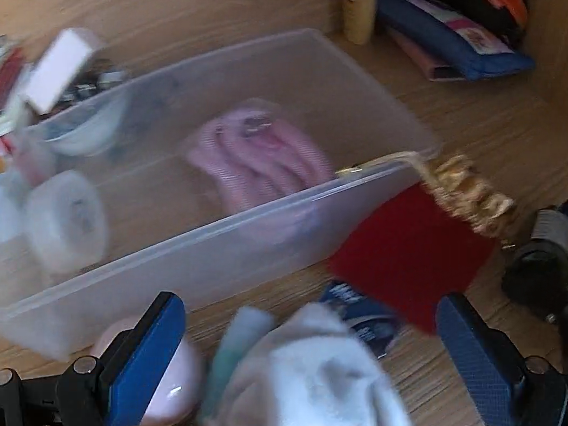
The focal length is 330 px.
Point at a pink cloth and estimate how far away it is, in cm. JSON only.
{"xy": [257, 158], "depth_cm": 22.5}
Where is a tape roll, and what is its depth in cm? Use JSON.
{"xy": [65, 220], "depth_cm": 16.6}
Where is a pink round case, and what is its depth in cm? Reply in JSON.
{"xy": [171, 391], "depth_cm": 13.3}
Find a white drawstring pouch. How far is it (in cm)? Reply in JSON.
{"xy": [317, 423], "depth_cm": 11.4}
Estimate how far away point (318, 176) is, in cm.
21.0
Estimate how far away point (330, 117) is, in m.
0.262
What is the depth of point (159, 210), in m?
0.234
